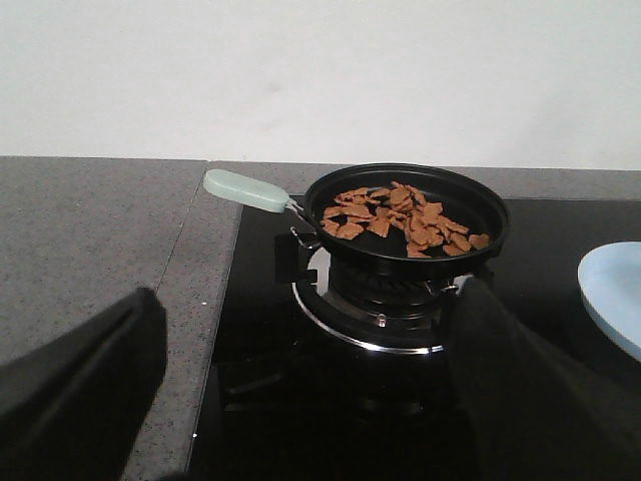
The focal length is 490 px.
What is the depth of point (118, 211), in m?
0.555
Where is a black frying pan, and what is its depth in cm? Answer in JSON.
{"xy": [471, 204], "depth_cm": 44.4}
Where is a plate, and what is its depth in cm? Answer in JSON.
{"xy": [611, 268], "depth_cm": 46.6}
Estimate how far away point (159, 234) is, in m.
0.518
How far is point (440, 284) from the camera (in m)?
0.354
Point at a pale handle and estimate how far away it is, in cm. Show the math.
Location: (225, 184)
Edges: (205, 178), (287, 203)
Span in the image = sqrt((287 - 205)^2 + (203 - 178)^2) = 86 px
True span: about 6.4 cm
Distance = focal length * true span / span in the image = 490 * 6.4 / 86 = 36.5 cm
